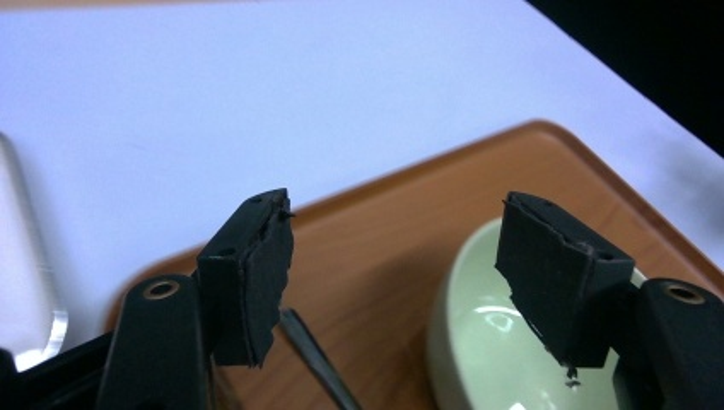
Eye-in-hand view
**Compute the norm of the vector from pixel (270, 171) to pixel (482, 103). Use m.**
0.221

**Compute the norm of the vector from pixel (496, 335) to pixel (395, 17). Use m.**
0.337

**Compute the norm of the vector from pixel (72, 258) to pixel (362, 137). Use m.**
0.189

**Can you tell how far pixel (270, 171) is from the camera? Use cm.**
23.7

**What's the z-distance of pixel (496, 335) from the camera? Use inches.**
8.3

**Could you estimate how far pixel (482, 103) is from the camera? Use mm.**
352

